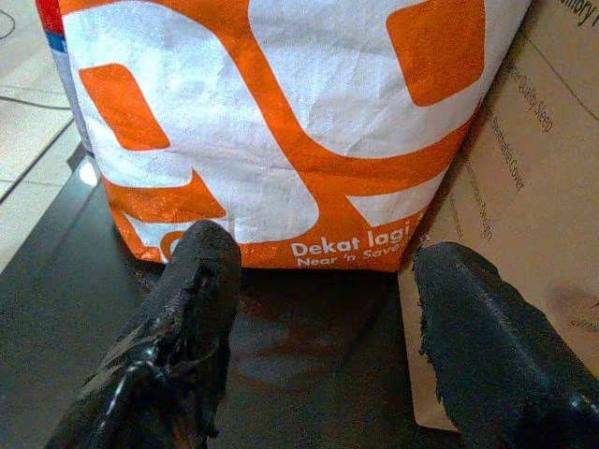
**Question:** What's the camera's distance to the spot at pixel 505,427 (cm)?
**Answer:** 6.2 cm

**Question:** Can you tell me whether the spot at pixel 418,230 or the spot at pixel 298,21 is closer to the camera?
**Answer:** the spot at pixel 298,21

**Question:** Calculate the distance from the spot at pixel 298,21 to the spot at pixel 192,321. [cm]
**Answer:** 16.9 cm

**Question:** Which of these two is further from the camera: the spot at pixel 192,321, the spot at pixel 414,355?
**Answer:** the spot at pixel 414,355

